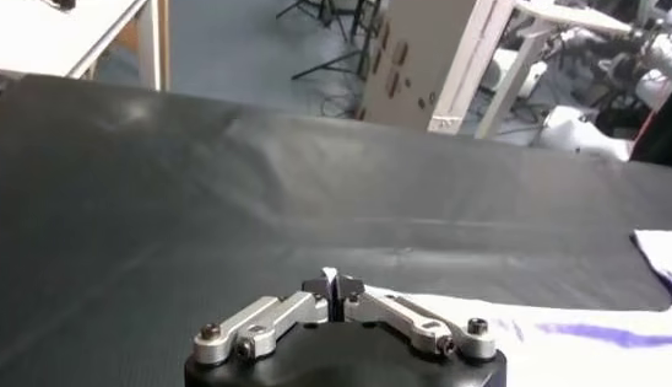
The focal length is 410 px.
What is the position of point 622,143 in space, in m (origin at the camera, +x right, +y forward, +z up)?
(1.304, 1.903, 0.229)

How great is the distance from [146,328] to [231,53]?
2.340 meters

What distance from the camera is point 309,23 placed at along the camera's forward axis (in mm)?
2986

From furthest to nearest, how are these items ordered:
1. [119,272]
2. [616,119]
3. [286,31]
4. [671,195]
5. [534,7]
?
1. [286,31]
2. [616,119]
3. [534,7]
4. [671,195]
5. [119,272]

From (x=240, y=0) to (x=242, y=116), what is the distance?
3.073m

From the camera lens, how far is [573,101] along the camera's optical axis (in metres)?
2.945

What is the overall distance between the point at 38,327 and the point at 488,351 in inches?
8.97

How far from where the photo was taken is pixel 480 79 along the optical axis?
1205 mm

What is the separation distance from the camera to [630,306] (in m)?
0.337

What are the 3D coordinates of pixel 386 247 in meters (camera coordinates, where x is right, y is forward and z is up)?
(0.039, 0.321, -0.043)

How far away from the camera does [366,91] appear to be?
1877 mm

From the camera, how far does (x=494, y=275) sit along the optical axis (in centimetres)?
32.7

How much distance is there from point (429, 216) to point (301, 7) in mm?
3258

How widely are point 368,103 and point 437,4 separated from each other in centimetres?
62.3

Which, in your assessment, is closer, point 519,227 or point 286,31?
point 519,227

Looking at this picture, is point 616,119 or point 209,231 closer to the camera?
point 209,231

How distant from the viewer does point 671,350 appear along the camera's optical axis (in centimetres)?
29.6

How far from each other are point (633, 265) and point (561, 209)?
3.05 inches

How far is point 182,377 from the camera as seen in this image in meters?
0.210

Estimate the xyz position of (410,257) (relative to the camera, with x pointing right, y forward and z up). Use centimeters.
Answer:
(5.7, 31.9, -5.0)

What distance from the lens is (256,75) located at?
85.87 inches

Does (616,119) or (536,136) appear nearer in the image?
(616,119)

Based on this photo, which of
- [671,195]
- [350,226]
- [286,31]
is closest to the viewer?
[350,226]
